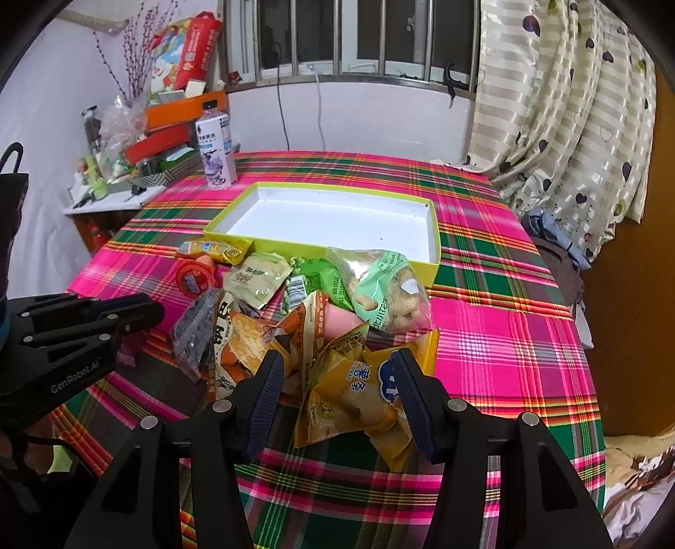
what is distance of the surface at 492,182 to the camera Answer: roughly 64.2 centimetres
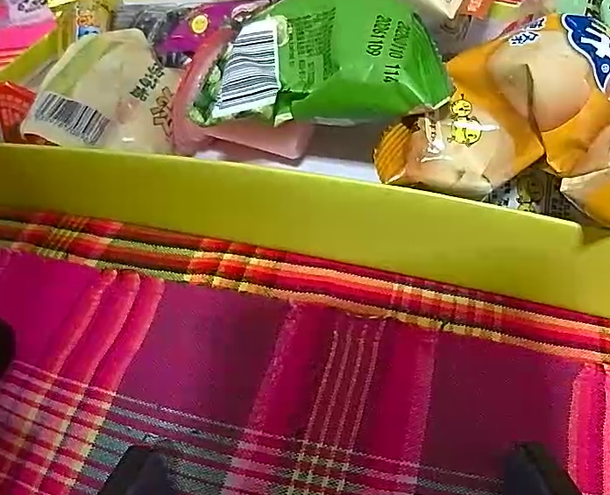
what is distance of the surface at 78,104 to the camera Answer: roughly 16.5 centimetres
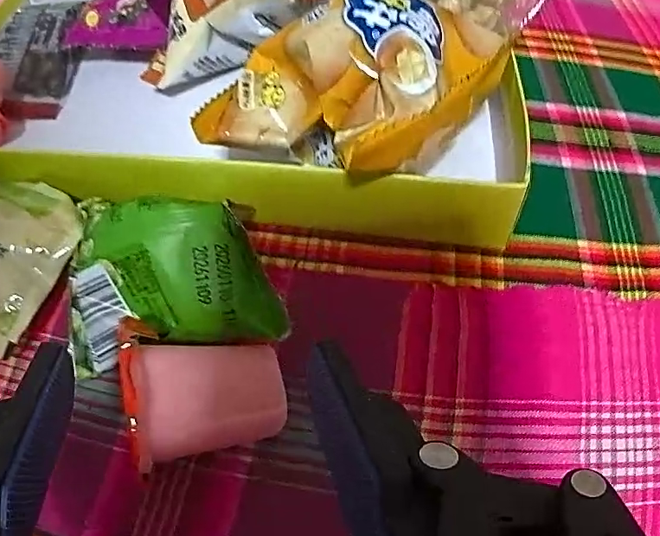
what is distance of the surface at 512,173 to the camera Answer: roughly 18.1 centimetres
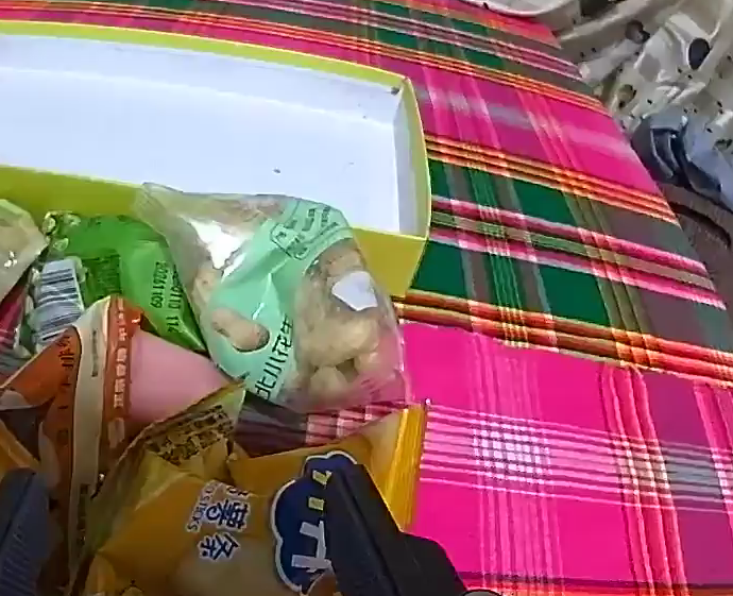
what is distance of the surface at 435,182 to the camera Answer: roughly 35.4 centimetres
